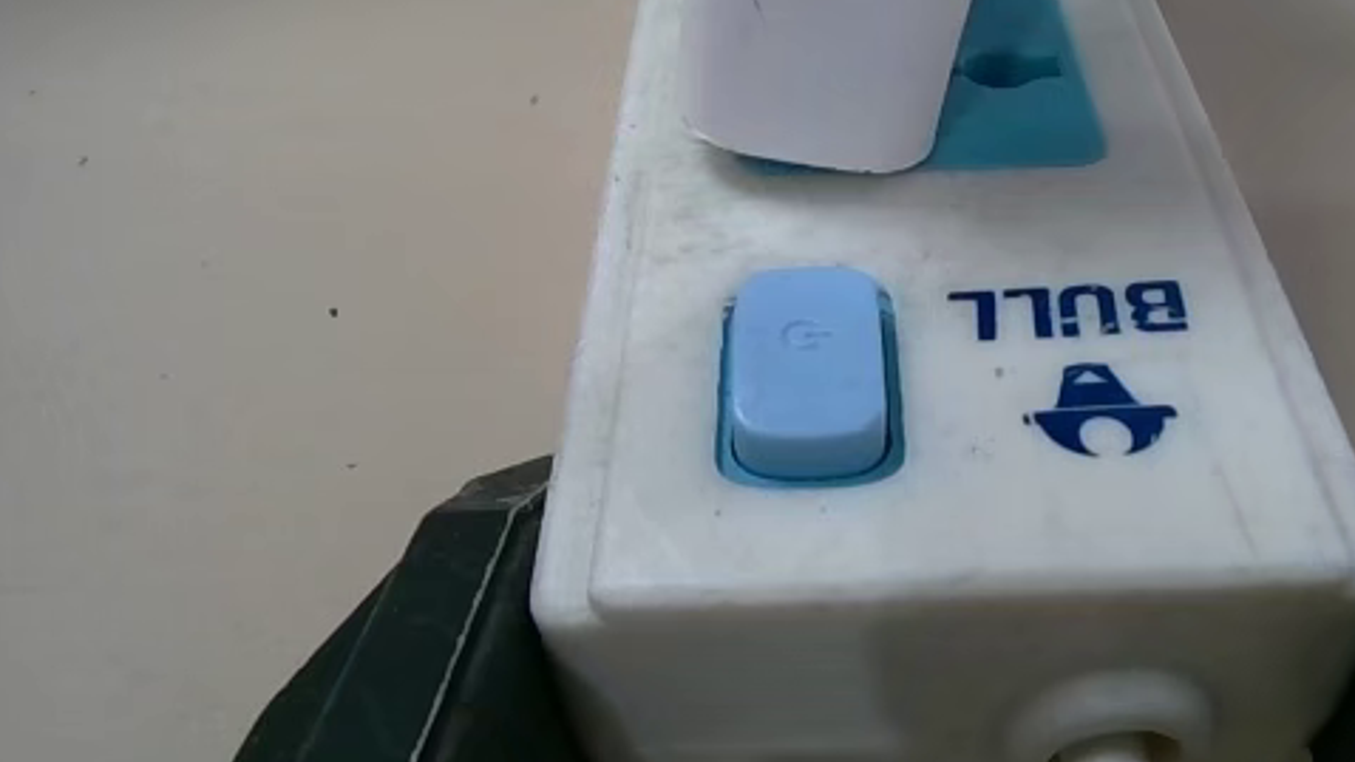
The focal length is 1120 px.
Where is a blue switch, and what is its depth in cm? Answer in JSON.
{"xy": [806, 369], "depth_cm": 7.6}
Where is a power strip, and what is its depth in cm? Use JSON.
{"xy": [1070, 511], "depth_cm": 7.2}
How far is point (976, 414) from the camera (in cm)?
7.7
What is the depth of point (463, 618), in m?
0.067
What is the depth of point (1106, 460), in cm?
7.5
